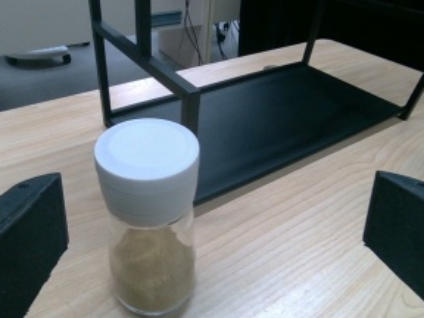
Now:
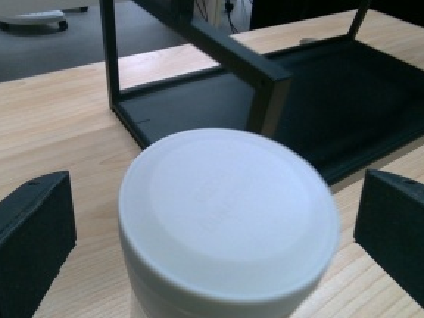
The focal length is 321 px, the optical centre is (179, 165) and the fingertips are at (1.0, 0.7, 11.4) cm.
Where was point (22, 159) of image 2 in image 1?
[37, 162]
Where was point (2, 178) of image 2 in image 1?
[22, 175]
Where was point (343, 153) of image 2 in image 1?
[281, 151]
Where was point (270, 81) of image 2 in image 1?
[187, 95]
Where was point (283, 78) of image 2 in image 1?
[194, 92]
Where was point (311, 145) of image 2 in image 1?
[257, 146]
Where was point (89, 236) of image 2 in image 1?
[86, 212]
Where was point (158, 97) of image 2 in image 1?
[141, 115]
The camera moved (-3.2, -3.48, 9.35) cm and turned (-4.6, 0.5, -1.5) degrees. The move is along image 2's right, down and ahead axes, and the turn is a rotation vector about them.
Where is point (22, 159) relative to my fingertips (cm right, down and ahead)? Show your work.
Same point in image 1: (37, 162)
Lens distortion: small
Corrected for the turn = (37, 162) rotated by (4.6, -0.5, 1.5) degrees = (33, 132)
Shift in y = 132 - 159 = -27 px
Pixels from centre = 132 - 165 = -33 px
Depth = (focal length × move down - pixels from centre × move ahead) / shift = (321 × (-3.48) - (-33) × 9.35) / (-27) = (-1117.08 - (-308.55)) / (-27) = -808.53 / (-27) = 29.9 cm
Right of the camera = (x - centre x) × depth / focal length = (22 - 179) × 29.9 / 321 = -14.6 cm
Down from the camera = (y - centre y) × depth / focal length = (159 - 165) × 29.9 / 321 = -0.6 cm
From the fingertips = (right, down, depth) - fingertips = (-14.6, -0.6, 29.9) - (1.0, 0.7, 11.4) = (-15.6, -1.3, 18.5) cm
Would closing now pinch that exact spot? no
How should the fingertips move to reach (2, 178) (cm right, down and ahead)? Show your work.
Same point in image 1: (22, 175)
Lens distortion: small
Corrected for the turn = (22, 175) rotated by (4.6, -0.5, 1.5) degrees = (18, 145)
Shift in y = 145 - 178 = -33 px
Pixels from centre = 145 - 165 = -20 px
Depth = (focal length × move down - pixels from centre × move ahead) / shift = (321 × (-3.48) - (-20) × 9.35) / (-33) = (-1117.08 - (-187)) / (-33) = -930.08 / (-33) = 28.2 cm
Right of the camera ≈ -15.7 cm
Down from the camera ≈ 1.2 cm
From the fingertips = (right, down, depth) - fingertips = (-15.7, 1.2, 28.2) - (1.0, 0.7, 11.4) = (-16.7, 0.5, 16.8) cm
Would closing now pinch that exact spot? no
